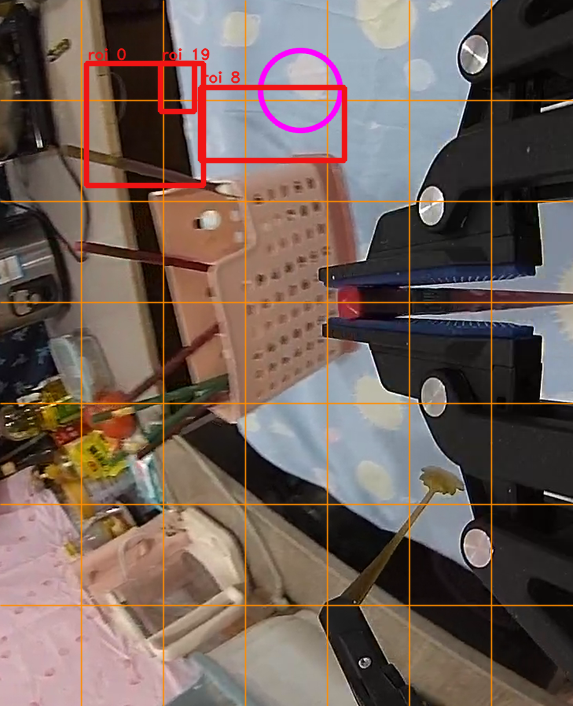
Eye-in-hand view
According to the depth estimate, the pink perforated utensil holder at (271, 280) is 36 cm from the camera.
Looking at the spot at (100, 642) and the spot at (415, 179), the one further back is the spot at (100, 642).
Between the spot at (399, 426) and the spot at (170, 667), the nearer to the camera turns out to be the spot at (399, 426).
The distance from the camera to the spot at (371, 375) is 46 cm.
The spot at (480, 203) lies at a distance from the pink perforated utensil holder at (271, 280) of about 29 cm.
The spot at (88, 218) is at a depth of 74 cm.
